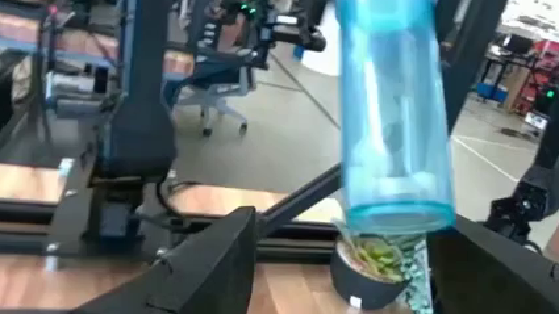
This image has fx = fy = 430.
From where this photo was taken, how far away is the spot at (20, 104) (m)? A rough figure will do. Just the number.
2.25
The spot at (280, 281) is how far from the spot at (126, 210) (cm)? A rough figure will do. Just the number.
20
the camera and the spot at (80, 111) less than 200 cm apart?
no
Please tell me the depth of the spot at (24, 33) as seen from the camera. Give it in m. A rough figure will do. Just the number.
1.29
